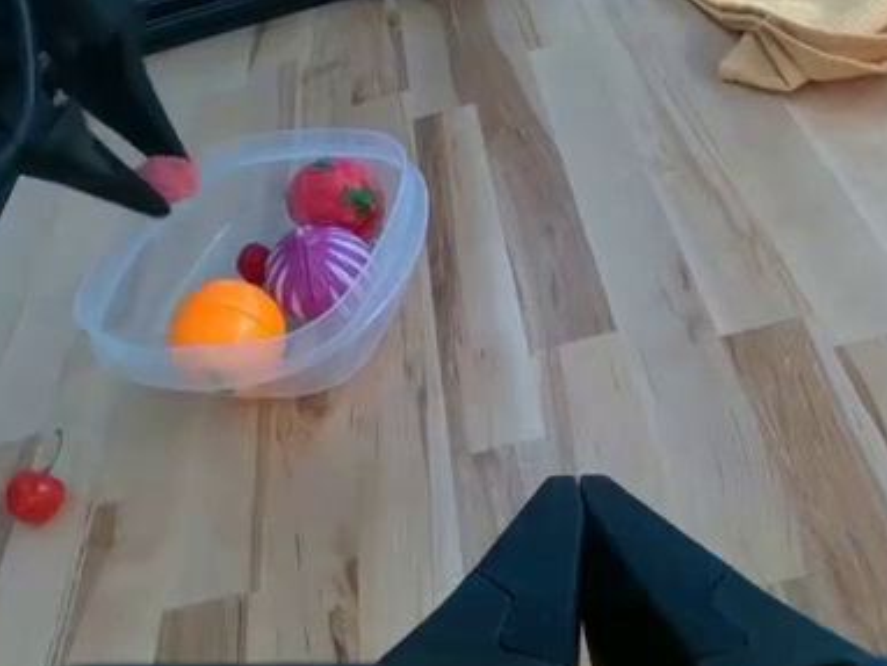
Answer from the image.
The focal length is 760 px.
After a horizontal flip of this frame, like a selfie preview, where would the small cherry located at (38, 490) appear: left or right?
right
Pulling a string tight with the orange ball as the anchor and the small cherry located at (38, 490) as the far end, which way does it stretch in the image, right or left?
left
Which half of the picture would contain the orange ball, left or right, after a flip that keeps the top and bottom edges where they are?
right
